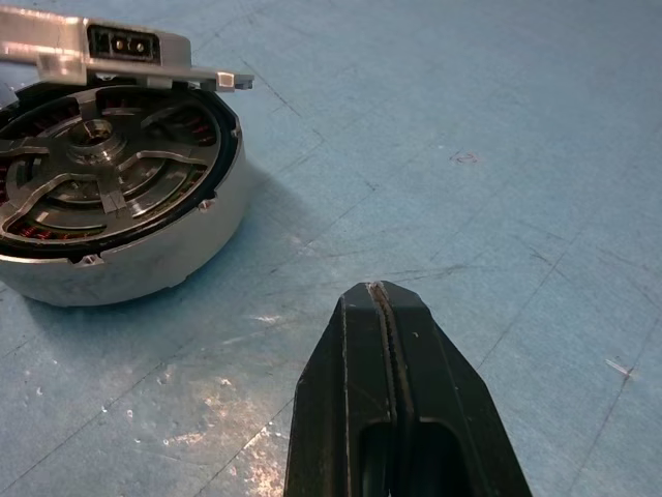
Query: Find the depth of the spoked rotor at (98,172). I need it in centimeters.
Result: about 13.1 centimeters
Query: Find the depth of the housing at (155,249). I need it in centimeters.
Result: about 11.7 centimeters
Query: Find the depth of the spot at (618,228). I need it in centimeters.
Result: about 16.8 centimeters
Query: Find the depth of the spot at (506,393). I need it in centimeters.
Result: about 12.7 centimeters
Query: Find the depth of the spot at (271,207). I need it in centimeters.
Result: about 16.7 centimeters
Query: Find the depth of the spot at (539,124). I need it in centimeters.
Result: about 20.5 centimeters
Query: the spot at (20,260) or the spot at (192,260) nearer to camera
Result: the spot at (20,260)
Query: How far into the scene is the spot at (494,54), counting from the camera? I need it in centimeters.
Result: about 24.2 centimeters
